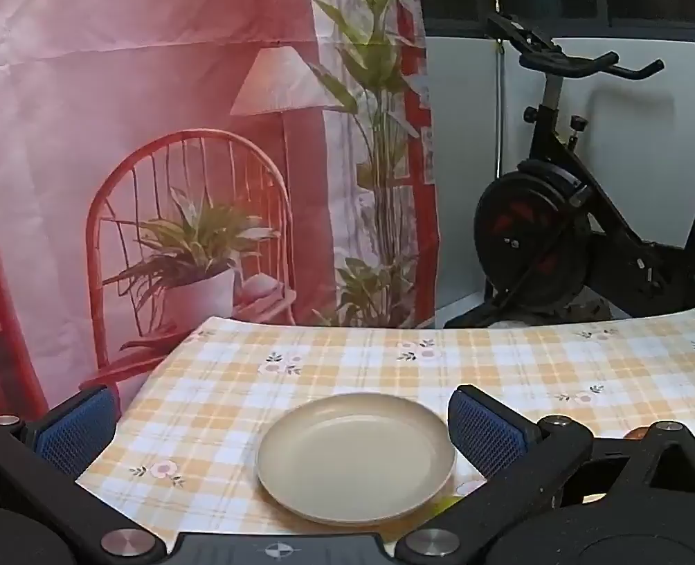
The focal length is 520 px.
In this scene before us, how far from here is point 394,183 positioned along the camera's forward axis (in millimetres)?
1203

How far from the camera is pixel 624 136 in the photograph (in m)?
1.522

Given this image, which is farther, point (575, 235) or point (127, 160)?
point (575, 235)

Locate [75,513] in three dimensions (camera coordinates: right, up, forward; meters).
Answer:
(-0.039, -0.035, 0.063)

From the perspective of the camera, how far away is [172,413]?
0.598 m

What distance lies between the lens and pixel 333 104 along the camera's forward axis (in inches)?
39.64

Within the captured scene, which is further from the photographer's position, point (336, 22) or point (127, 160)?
point (336, 22)

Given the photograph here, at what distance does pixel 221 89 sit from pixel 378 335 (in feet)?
1.557

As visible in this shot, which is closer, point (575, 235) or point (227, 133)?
point (227, 133)

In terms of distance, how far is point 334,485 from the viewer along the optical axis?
476 mm

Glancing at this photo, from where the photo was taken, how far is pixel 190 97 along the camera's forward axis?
762 millimetres

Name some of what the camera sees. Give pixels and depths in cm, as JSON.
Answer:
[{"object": "beige plate", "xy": [356, 455], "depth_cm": 51.7}, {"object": "checked tablecloth", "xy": [498, 365], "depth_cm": 66.4}, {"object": "printed pink backdrop", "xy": [82, 75], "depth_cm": 62.1}, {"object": "exercise bike", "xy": [601, 213], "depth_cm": 141.1}]

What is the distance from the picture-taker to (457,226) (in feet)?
6.149

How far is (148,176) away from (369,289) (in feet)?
2.017

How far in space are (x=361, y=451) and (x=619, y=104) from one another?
1540mm

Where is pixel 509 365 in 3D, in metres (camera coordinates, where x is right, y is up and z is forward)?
(0.217, -0.111, 0.662)

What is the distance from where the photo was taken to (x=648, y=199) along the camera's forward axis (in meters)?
1.506

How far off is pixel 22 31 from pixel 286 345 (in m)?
0.590
